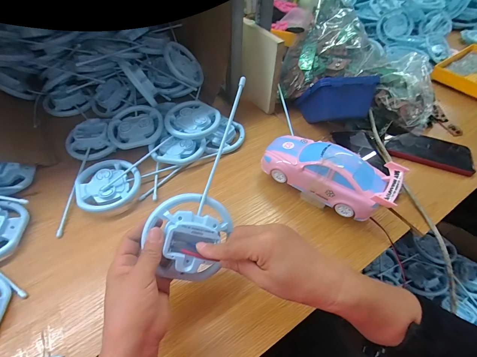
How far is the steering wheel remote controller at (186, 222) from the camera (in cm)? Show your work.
Opposite edges: (242, 76), (178, 279)
True size ≈ 24.4 cm
Size in the image = √((242 - 178)² + (279 - 76)²) = 213 px
Focal length ≈ 260 px
Depth = focal length × true size / size in the image = 260 × 24.4 / 213 = 29.8 cm
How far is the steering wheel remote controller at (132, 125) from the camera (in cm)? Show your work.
Opposite edges: (107, 127), (163, 127)
True size ≈ 11.1 cm
Size in the image = 163 - 107 = 56 px
Depth = focal length × true size / size in the image = 260 × 11.1 / 56 = 51.5 cm
